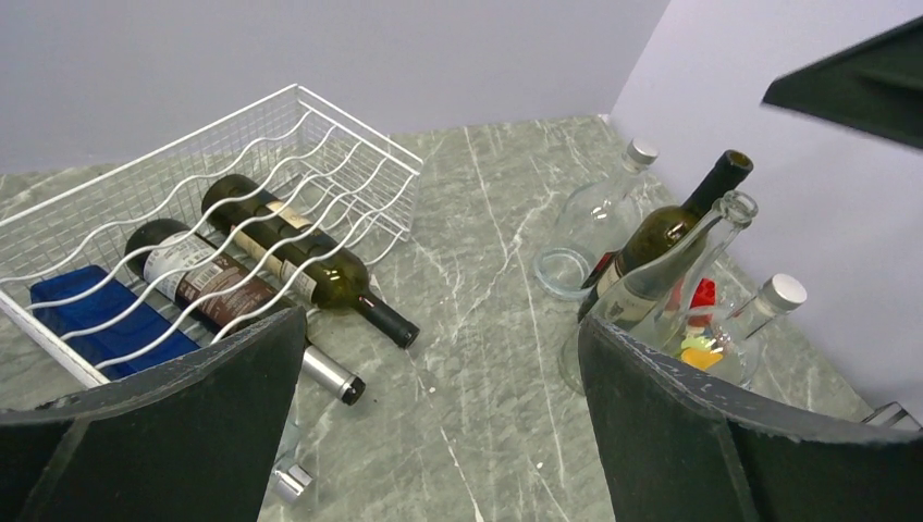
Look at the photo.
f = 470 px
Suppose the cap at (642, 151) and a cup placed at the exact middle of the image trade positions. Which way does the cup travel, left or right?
Right.

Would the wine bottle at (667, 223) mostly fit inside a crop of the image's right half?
Yes.

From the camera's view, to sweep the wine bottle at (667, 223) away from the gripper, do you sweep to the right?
Yes.

